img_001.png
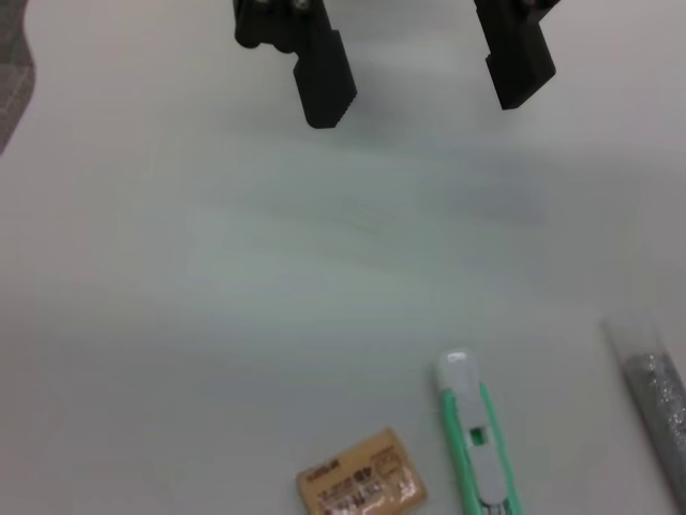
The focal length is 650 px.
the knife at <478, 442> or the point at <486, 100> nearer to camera The knife at <478, 442>.
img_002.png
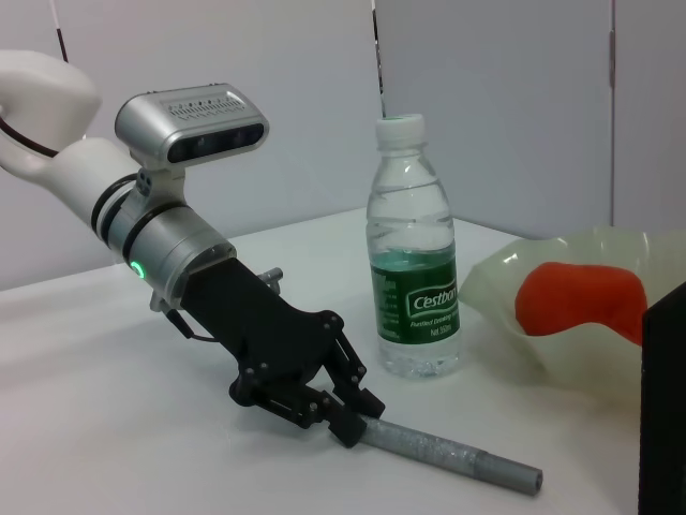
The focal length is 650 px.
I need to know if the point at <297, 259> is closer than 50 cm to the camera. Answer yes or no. No.
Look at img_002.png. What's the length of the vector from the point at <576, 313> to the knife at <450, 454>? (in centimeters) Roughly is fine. 14 cm.
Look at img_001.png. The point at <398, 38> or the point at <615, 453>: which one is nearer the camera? The point at <615, 453>.
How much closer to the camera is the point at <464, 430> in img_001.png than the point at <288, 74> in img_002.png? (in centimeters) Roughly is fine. 68 cm.
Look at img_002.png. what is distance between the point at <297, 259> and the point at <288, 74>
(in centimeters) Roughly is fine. 28 cm.
